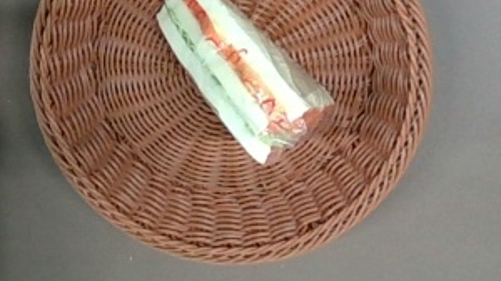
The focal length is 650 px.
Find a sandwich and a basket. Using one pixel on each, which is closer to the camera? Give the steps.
Sandwich: pixel (242, 69), depth ≈ 41.7 cm
Basket: pixel (111, 161), depth ≈ 52.3 cm
Comparison: 41.7 < 52.3
Closer: sandwich
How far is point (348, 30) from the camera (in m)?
0.497
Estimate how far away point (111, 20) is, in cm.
50.1
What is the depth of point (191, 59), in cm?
44.7
